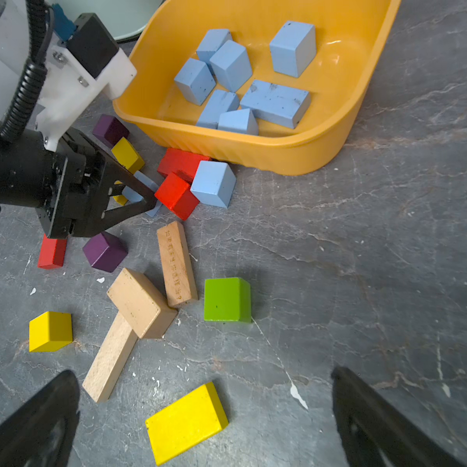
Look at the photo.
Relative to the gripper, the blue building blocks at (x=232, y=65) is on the right.
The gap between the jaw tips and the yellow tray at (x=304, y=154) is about sixteen centimetres.
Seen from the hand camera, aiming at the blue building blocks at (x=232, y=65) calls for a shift up.
